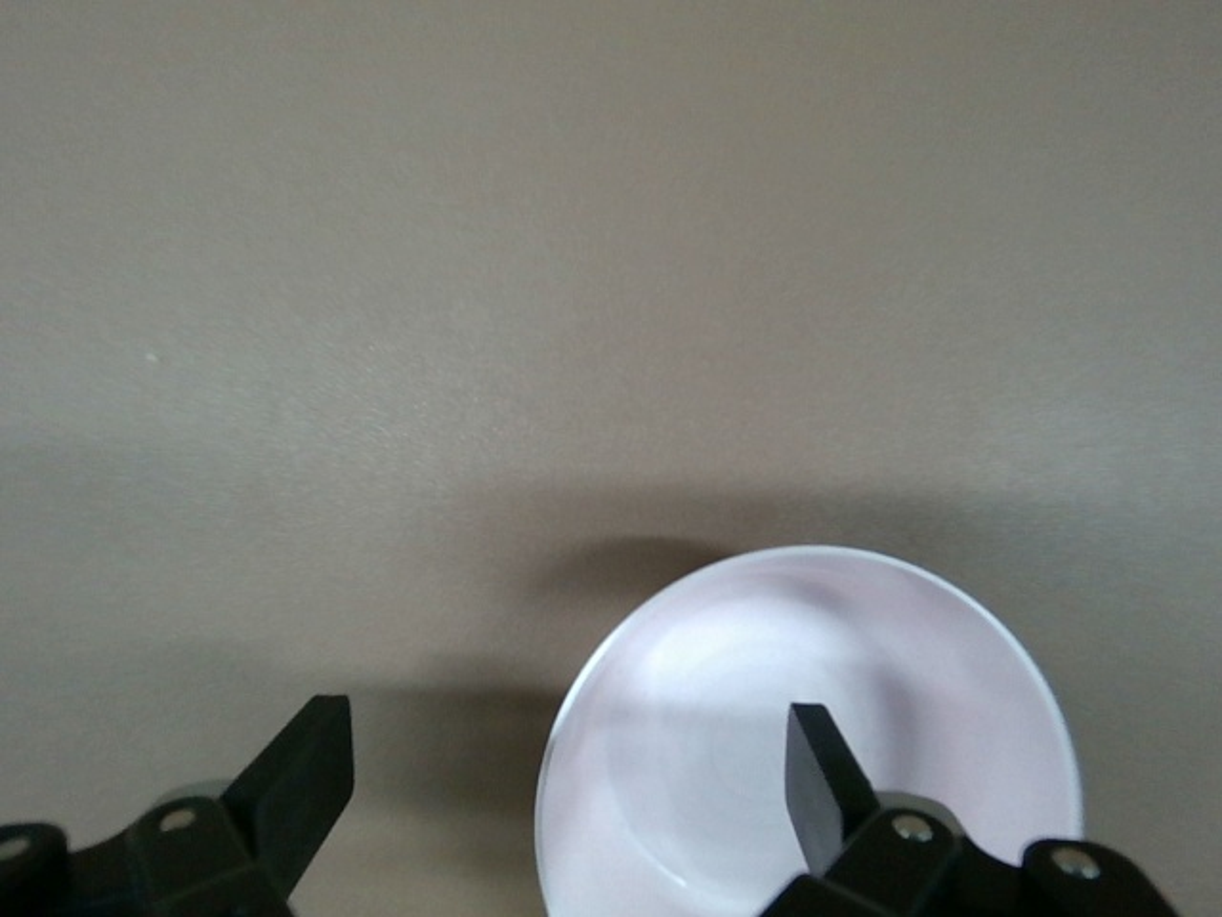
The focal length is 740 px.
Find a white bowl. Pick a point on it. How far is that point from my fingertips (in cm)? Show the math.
Where the fingertips would meet: at (570, 746), depth ≈ 16.4 cm
White bowl: at (659, 810), depth ≈ 19.0 cm
Forward = object depth - fingertip depth = 19.0 - 16.4 = 2.6 cm
Right of the fingertips ≈ 2.1 cm
Down from the fingertips ≈ 2.7 cm
Total distance = √(forward² + right² + down²) = √(2.6² + 2.1² + 2.7²) = 4.3 cm
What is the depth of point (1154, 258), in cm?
21.0
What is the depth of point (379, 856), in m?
0.20
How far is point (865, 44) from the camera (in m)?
0.21
